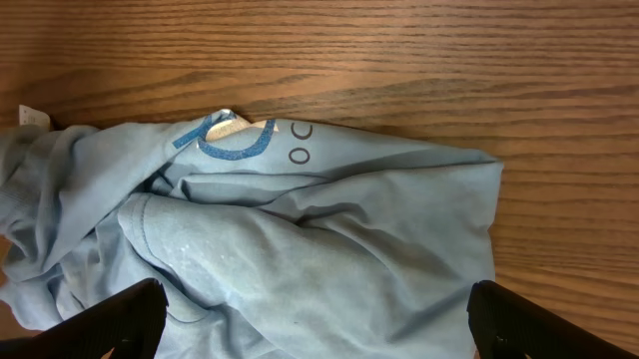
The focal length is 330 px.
The forward offset of the white tag located at (32,116) from the gripper's fingertips along the tool axis is 0.19 m.
Lining the jaws up with the white tag located at (32,116) requires a translation of 0.24 m left and 0.01 m up.
